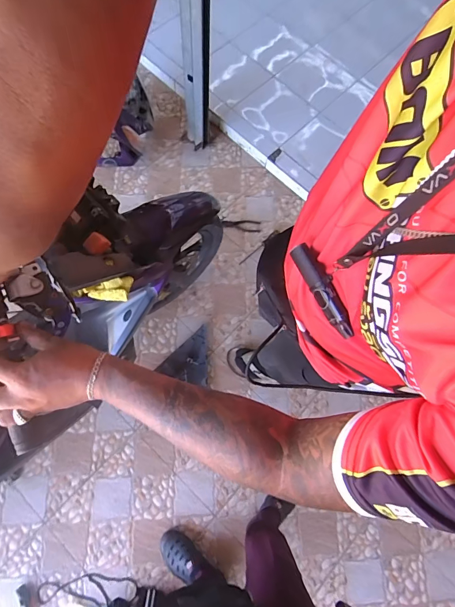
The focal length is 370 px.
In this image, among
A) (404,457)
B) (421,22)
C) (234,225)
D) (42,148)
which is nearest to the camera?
(42,148)

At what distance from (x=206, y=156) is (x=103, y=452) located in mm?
1297

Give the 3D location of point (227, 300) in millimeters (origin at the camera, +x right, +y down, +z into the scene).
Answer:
(0, -13, 1461)

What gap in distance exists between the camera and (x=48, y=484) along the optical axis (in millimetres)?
1253

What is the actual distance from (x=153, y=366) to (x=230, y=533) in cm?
61.3

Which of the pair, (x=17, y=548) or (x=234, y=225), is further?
(x=234, y=225)

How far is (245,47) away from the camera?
1.936 metres

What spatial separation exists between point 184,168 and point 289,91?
654 millimetres

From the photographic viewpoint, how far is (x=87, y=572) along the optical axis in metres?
1.154

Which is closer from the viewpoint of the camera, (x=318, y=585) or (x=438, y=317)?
(x=438, y=317)

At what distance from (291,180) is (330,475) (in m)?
1.469

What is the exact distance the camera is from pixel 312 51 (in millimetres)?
1858

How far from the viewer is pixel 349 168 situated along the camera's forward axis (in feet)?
1.141

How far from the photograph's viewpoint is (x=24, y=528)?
118.1cm

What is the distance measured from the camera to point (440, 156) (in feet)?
0.810

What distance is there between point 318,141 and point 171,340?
1081mm

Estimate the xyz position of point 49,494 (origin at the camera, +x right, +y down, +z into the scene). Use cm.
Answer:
(-60.0, 64.4, 123.4)

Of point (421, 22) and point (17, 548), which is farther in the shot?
point (421, 22)

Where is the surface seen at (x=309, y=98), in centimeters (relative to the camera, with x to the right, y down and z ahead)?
(40.1, -100.3, 178.7)

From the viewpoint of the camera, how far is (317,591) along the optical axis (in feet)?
3.738

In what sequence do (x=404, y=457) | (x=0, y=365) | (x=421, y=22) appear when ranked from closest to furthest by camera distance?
1. (x=404, y=457)
2. (x=0, y=365)
3. (x=421, y=22)

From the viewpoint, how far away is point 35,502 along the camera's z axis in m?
1.223

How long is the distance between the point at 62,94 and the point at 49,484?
1427 millimetres
